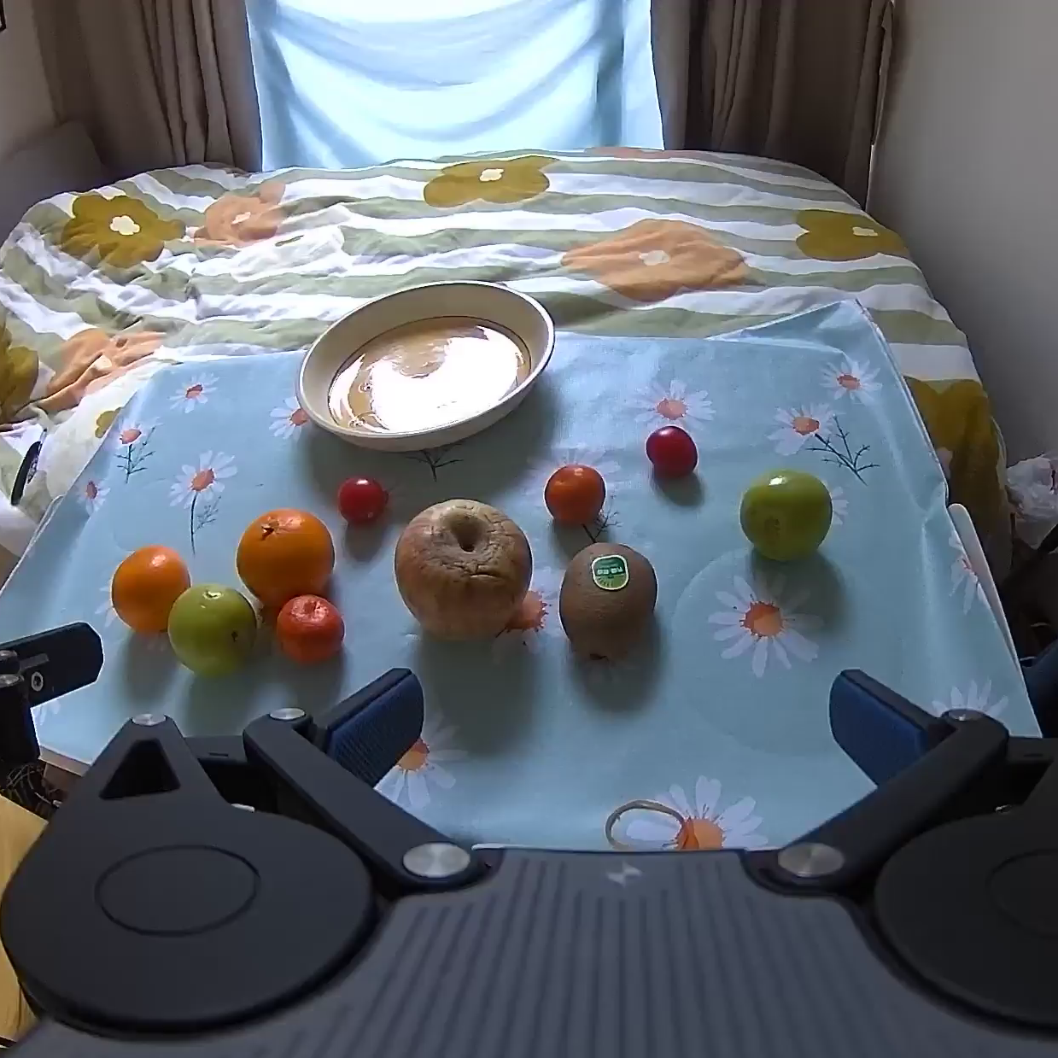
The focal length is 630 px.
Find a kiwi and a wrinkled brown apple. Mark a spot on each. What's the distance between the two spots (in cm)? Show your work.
Kiwi: pixel (608, 600), depth ≈ 31.4 cm
Wrinkled brown apple: pixel (463, 569), depth ≈ 30.5 cm
Offset in the image plane ≈ 7.3 cm
Depth offset = 31.4 - 30.5 = 0.9 cm
Distance = sqrt(offset in the image plane^2 + depth offset^2) = sqrt(7.3^2 + 0.9^2) = 7.4 cm
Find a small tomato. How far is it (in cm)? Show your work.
Position in the image: (574, 493)
Opposite edges: (544, 494), (604, 494)
Apparent size = 604 - 544 = 60 px
Physical size ≈ 3.7 cm
Depth = focal length * physical size / apparent size = 630 * 3.7 / 60 = 38.9 cm
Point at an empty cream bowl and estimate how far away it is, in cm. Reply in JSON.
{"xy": [427, 378], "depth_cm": 47.7}
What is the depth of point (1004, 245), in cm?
87.9
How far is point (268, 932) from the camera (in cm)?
4.3
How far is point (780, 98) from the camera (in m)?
1.158
